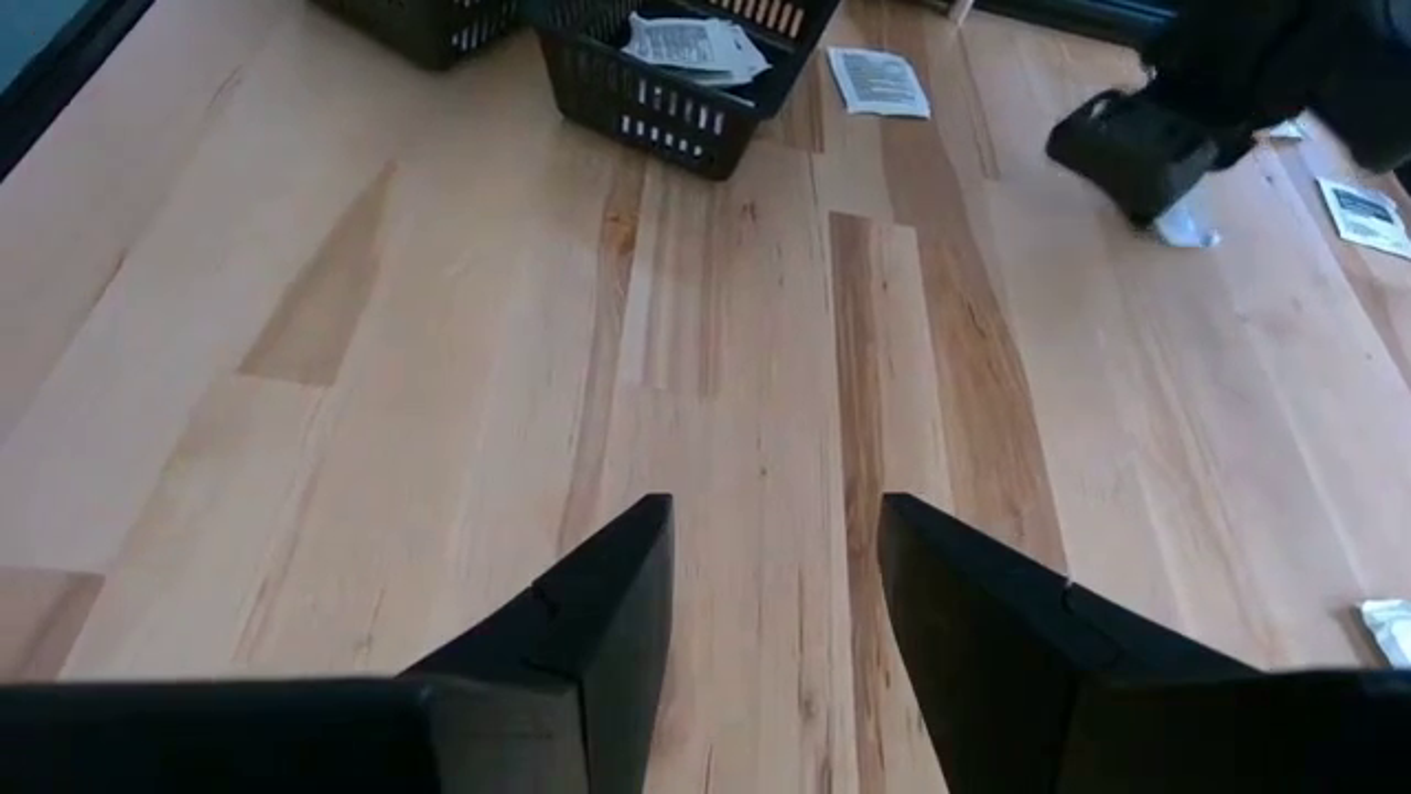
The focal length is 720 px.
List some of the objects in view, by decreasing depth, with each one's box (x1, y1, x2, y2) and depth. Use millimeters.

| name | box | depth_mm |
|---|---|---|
| white packet | [829, 49, 930, 119] | 403 |
| white packet | [725, 22, 772, 75] | 379 |
| white packet | [624, 13, 736, 73] | 372 |
| black plastic basket | [525, 0, 840, 179] | 308 |

